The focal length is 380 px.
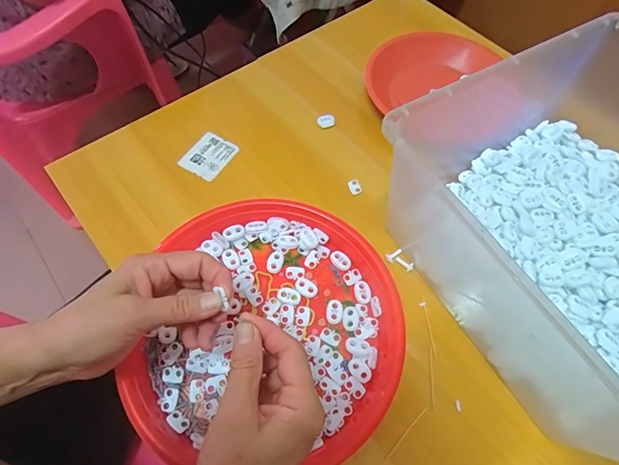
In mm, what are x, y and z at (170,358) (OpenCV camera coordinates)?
(-121, 109, 331)

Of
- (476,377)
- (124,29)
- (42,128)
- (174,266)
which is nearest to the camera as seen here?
(174,266)

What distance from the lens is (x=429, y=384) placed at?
0.336m

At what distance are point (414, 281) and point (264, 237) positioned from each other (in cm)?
15.7

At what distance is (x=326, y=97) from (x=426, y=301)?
0.981ft

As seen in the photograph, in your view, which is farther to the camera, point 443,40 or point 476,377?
point 443,40

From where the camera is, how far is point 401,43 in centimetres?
48.3

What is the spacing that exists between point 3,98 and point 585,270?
3.019 feet

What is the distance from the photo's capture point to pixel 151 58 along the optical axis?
0.750 m

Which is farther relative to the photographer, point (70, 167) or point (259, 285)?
point (70, 167)

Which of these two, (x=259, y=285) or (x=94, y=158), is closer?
(x=259, y=285)

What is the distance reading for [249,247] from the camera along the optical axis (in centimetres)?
38.2

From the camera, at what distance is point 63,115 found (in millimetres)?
752

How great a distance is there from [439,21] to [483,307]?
0.440 meters

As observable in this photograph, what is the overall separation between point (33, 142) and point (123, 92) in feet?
0.684

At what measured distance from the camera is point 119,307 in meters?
0.245

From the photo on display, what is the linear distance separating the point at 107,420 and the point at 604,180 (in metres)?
0.634

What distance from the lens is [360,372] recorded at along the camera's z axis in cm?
33.2

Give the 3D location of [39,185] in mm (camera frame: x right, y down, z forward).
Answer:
(-618, -108, 869)

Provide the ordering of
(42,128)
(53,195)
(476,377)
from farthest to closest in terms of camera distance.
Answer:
(53,195) → (42,128) → (476,377)

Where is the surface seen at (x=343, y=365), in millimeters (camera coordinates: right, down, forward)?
(30, 117, 335)

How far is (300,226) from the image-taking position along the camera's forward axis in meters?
0.387

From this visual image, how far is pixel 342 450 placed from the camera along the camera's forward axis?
0.291m
